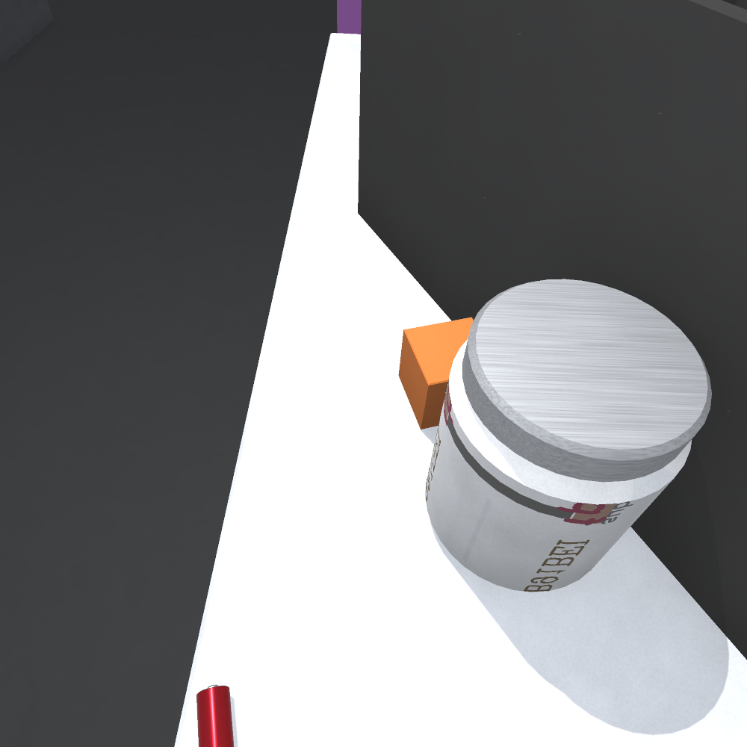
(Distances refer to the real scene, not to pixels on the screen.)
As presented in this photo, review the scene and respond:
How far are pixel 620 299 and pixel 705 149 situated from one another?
47 millimetres

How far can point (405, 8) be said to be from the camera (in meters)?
0.246

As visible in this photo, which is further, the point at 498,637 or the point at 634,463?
the point at 498,637

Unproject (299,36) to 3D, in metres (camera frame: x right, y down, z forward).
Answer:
(-0.359, -1.645, 2.714)

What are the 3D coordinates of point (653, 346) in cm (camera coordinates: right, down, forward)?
(8.3, -0.8, 16.4)

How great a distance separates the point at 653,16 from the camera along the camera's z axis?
150mm

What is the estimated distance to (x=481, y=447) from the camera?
0.532ft

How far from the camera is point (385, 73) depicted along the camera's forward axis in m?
0.279

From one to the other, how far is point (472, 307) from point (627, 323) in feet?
0.383

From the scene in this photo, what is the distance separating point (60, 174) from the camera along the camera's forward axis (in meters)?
1.859

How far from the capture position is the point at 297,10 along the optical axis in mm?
2940

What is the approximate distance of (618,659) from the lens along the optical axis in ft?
0.650

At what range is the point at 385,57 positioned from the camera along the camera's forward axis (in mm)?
274

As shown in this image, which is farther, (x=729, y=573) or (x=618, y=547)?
(x=618, y=547)

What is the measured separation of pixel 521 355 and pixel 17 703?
108.4 cm

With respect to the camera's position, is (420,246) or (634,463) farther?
(420,246)

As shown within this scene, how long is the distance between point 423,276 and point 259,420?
126 millimetres
